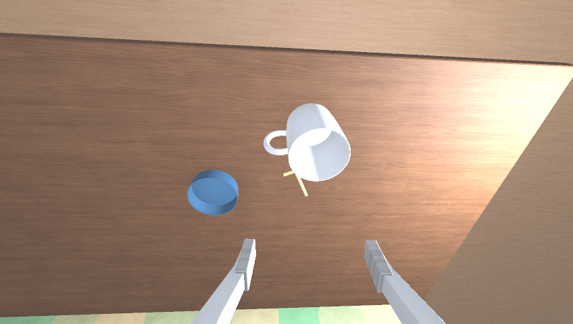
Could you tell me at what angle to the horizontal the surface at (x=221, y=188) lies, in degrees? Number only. 0
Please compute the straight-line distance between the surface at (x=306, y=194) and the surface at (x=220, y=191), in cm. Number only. 18.6
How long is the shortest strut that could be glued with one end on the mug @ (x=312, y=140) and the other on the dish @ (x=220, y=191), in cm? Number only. 12.9
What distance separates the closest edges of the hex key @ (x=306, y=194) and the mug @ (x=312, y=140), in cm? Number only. 5.7
